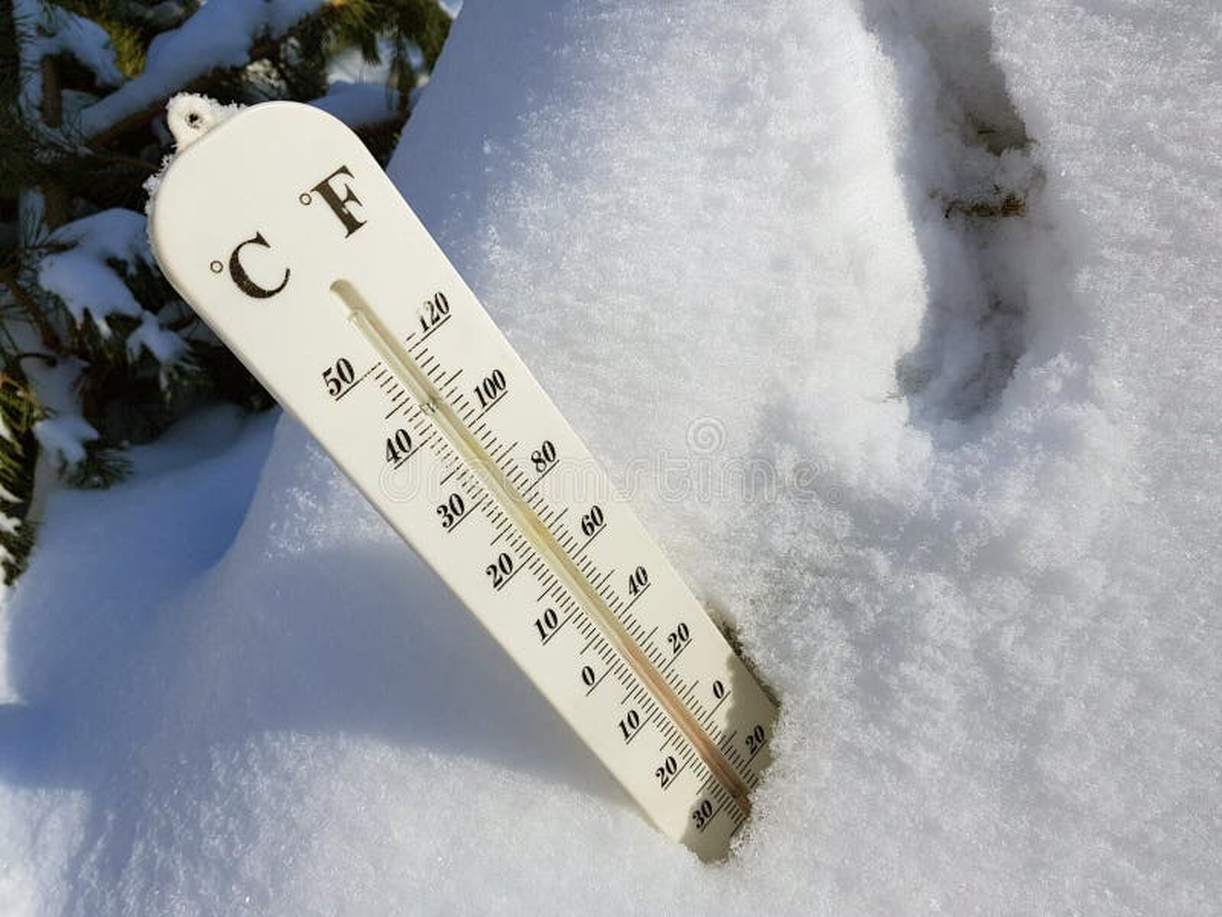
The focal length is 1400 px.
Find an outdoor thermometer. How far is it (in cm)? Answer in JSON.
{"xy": [457, 447], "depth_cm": 27.1}
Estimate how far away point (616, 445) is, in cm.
31.4
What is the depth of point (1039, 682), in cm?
28.5
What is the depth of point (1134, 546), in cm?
28.3
